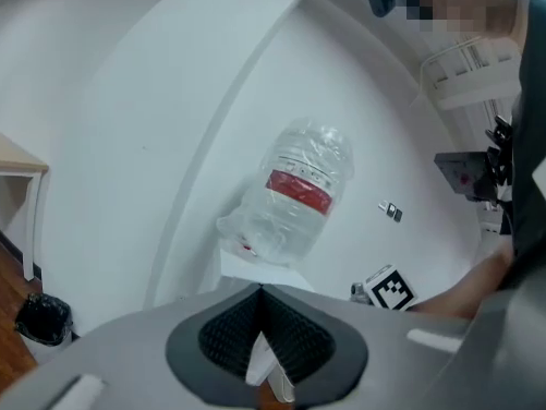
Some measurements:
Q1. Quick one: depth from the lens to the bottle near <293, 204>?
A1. 17.3 in.

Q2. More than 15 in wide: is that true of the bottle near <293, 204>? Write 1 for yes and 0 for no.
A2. 0

